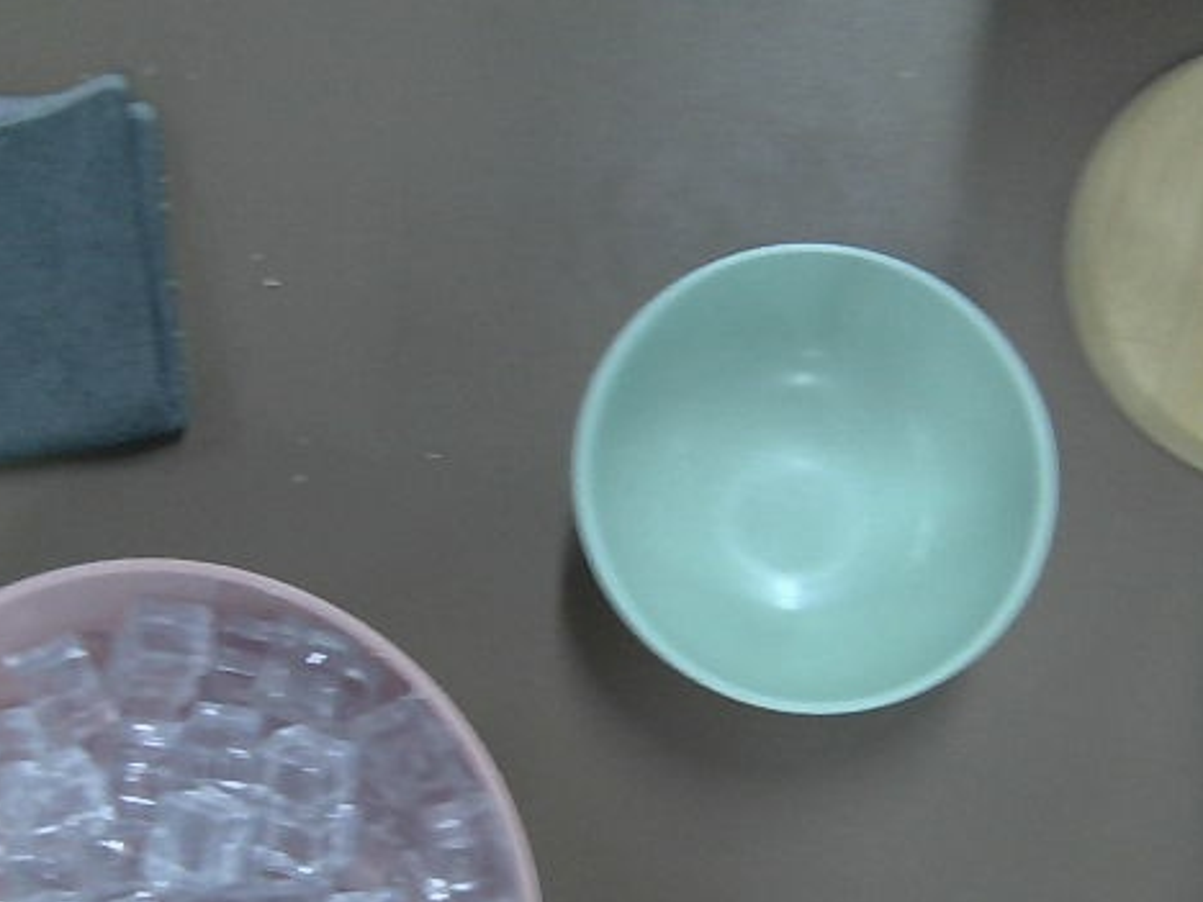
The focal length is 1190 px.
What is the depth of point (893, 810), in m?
0.36
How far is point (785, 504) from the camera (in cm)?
35.4
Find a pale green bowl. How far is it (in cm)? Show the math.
Pixel: (813, 453)
Endpoints: (574, 479), (1055, 479)
Apparent size = 1055 - 574 = 481 px
Actual size ≈ 13.5 cm
Depth = focal length × actual size / apparent size = 1190 × 13.5 / 481 = 33.4 cm
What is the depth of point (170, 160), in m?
0.38
